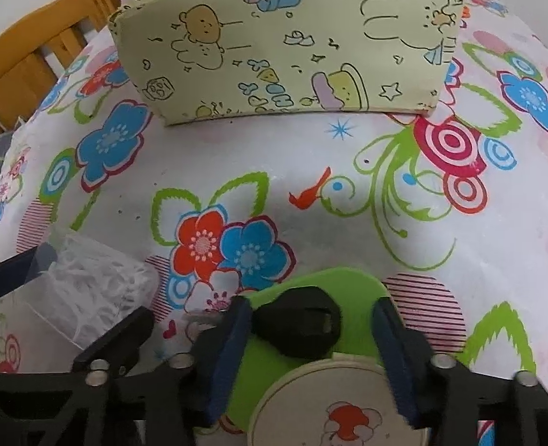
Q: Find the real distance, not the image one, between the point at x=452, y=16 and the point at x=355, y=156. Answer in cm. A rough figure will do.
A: Somewhere around 10 cm.
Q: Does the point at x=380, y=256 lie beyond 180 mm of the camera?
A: nope
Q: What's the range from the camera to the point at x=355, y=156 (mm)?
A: I'd say 168 mm.
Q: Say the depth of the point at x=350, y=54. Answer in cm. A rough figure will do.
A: I'd estimate 14 cm.
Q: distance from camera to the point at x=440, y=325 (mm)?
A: About 119 mm.
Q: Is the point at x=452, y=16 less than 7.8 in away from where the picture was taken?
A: yep
